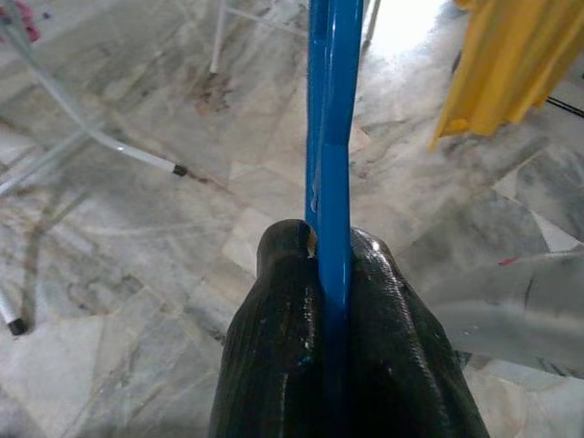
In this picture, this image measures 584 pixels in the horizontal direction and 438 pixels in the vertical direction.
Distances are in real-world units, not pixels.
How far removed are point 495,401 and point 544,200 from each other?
55.6 centimetres

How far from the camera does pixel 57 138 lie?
976 millimetres

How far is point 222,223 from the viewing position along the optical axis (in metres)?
0.897

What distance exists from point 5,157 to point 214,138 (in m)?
0.524

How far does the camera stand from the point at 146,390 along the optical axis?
2.340ft

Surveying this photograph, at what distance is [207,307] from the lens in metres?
0.800

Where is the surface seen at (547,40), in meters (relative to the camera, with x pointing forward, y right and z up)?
(0.772, 0.518, 0.366)

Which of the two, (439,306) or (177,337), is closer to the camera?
(439,306)

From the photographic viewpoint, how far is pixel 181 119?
1.042 meters

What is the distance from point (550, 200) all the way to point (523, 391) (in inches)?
20.49

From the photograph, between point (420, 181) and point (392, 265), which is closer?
point (392, 265)

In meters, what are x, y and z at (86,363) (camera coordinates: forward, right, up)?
(0.727, -0.415, -0.288)

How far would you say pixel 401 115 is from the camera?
3.670 ft

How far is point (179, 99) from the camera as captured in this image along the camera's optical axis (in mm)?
1077

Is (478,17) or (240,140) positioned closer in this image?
(478,17)

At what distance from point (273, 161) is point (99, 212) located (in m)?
0.444

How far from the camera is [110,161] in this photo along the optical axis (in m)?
0.954

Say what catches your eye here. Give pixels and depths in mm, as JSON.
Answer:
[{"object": "blue bar", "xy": [331, 137], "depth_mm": 71}]
